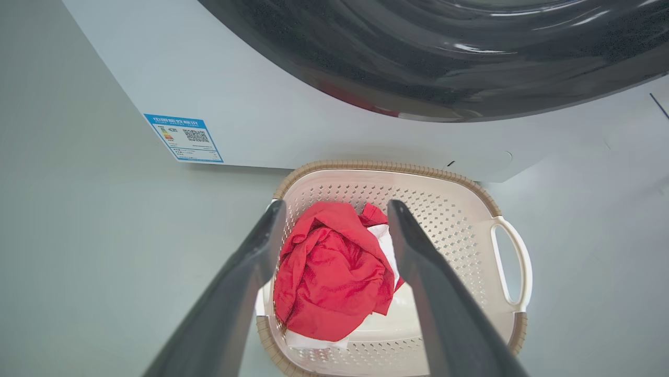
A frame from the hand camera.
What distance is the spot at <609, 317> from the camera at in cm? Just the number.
52.4
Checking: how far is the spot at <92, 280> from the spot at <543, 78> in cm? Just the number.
57.8
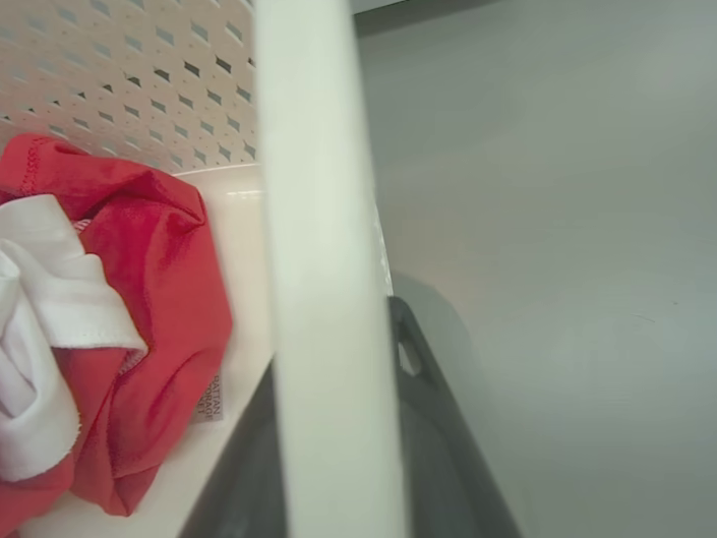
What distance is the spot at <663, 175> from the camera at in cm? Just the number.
19.0
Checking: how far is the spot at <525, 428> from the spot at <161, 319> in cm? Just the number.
13.9
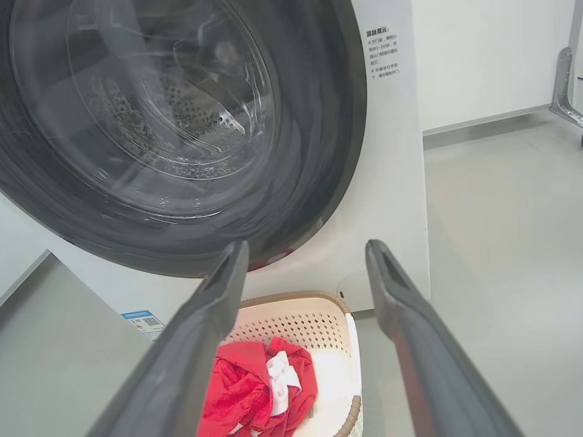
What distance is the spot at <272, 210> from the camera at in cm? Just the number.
43.2
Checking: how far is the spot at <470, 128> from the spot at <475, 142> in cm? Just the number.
12.6
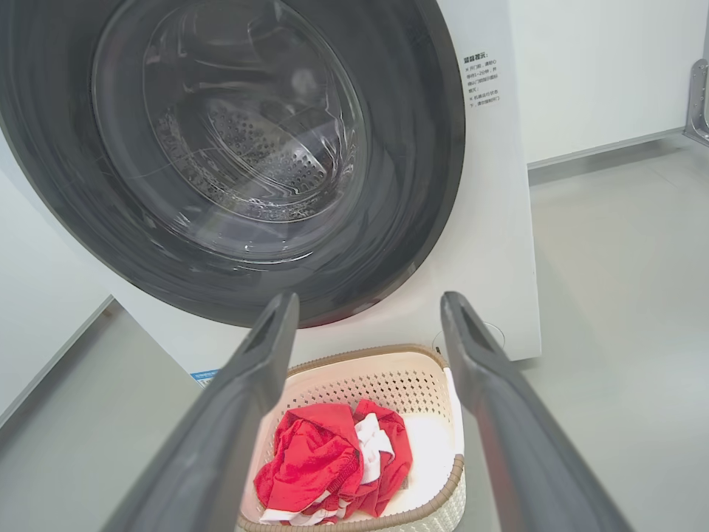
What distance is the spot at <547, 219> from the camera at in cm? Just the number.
93.9
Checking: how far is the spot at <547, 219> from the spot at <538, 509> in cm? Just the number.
102.5
